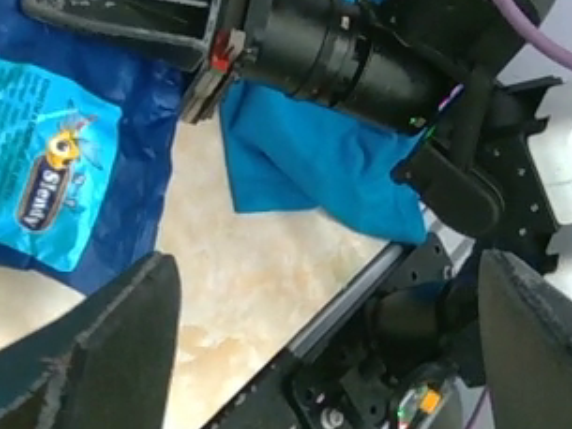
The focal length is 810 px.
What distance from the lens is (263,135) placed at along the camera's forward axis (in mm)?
504

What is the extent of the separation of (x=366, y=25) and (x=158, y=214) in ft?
0.44

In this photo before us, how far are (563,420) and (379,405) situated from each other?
0.43m

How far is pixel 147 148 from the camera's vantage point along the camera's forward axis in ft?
1.21

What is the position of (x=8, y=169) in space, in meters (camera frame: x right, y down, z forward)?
(-0.110, -0.018, 0.326)

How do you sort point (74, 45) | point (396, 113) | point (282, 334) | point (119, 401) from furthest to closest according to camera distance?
point (282, 334)
point (396, 113)
point (74, 45)
point (119, 401)

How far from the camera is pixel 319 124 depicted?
53.5 cm

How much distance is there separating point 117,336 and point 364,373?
421 mm

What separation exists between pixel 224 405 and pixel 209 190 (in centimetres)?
12.2

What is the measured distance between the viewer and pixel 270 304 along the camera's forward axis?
0.49 metres

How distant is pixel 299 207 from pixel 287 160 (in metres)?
0.03

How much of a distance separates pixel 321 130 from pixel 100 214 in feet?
0.73

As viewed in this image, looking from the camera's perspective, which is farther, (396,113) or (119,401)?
(396,113)

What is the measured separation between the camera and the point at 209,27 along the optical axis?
350mm

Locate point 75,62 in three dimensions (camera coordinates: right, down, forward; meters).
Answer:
(-0.090, -0.066, 0.351)

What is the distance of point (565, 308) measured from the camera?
0.368 feet

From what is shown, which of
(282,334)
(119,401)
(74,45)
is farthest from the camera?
(282,334)

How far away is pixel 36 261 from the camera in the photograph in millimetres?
328

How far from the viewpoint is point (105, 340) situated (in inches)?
4.02

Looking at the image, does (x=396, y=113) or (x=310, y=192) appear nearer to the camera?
(x=396, y=113)

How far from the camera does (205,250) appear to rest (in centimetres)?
46.6

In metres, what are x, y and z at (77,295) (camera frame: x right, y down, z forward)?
(-0.101, 0.039, 0.402)
